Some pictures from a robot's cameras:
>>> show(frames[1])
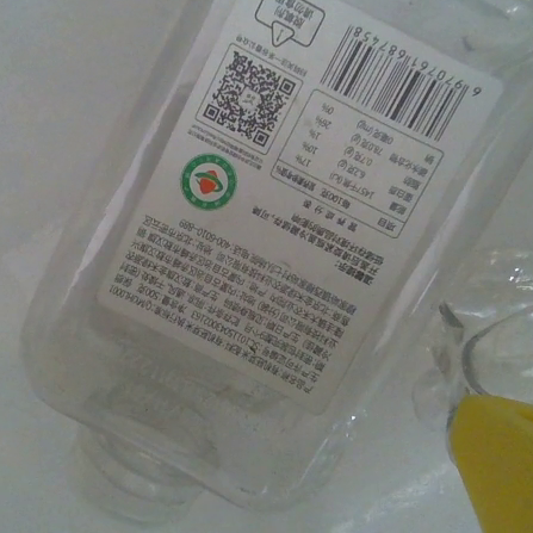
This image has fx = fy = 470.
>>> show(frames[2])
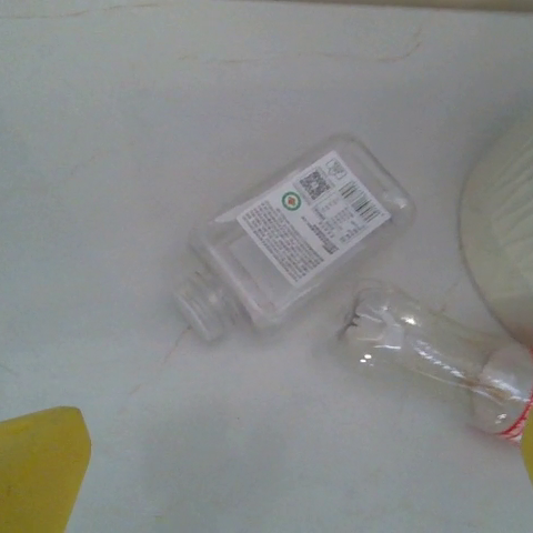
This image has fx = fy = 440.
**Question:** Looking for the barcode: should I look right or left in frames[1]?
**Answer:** right

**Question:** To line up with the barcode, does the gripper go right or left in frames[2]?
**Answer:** right

